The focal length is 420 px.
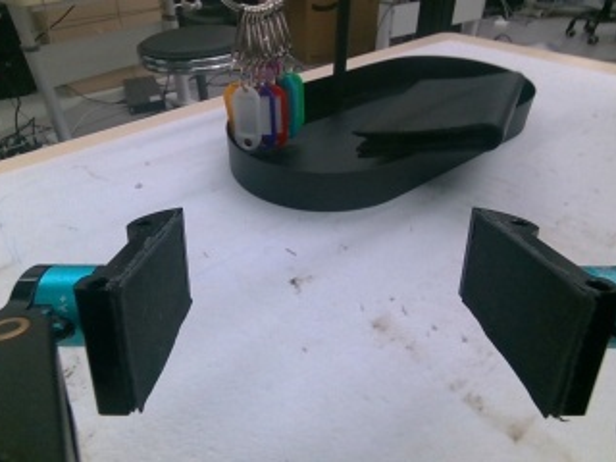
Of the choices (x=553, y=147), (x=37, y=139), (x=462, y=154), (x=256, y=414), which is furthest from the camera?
(x=37, y=139)

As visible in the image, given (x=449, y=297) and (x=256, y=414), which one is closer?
(x=256, y=414)

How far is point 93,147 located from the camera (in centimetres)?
36.3

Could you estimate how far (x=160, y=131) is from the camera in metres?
0.383

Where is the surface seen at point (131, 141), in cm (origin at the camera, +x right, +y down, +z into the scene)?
(-15.9, -8.1, 37.0)

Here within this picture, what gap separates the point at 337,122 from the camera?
390 mm

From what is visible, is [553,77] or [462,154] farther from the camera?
[553,77]

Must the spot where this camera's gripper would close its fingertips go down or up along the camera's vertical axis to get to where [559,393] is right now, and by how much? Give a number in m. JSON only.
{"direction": "down", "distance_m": 0.021}

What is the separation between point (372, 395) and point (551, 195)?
20.6cm

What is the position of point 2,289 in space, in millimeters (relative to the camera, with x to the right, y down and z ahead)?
(-171, 33, 224)

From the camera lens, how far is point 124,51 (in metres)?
1.646

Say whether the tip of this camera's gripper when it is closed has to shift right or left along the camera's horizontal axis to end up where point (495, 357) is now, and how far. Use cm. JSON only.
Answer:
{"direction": "right", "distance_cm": 8.0}

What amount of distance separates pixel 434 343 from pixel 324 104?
276 millimetres

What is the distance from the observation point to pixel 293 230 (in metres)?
0.265

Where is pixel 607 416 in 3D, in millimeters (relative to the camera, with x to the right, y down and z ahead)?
(118, 73, 169)

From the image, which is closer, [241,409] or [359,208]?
[241,409]

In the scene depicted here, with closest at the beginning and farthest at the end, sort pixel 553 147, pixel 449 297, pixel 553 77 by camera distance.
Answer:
pixel 449 297 < pixel 553 147 < pixel 553 77

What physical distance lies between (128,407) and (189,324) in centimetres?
13.4

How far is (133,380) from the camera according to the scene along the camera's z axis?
73 millimetres

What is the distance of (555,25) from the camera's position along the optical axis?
321.1 centimetres

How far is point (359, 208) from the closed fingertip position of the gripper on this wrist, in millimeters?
172

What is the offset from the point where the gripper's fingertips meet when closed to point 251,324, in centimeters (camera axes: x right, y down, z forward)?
(-3.3, 3.9, 9.2)

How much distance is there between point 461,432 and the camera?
16.4 cm

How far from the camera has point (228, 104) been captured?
0.981 ft

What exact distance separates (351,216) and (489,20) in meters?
3.751

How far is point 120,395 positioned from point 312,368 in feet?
0.402

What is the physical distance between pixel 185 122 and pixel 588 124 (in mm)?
371
